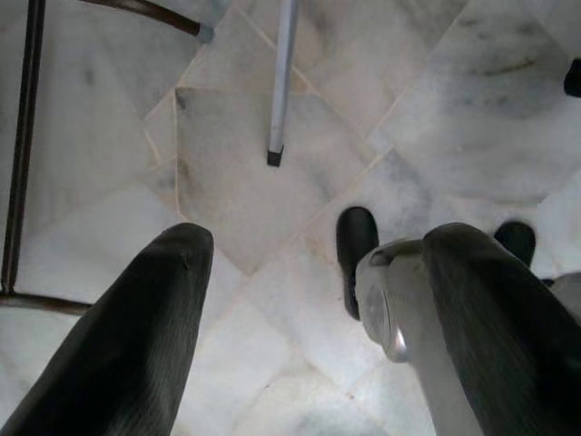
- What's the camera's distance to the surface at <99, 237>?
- approx. 62 cm
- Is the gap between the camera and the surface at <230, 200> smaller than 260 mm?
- no
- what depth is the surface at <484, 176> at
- approx. 62 cm
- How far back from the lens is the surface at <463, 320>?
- approx. 8 cm
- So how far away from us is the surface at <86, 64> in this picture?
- approx. 61 cm
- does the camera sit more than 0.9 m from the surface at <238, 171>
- no
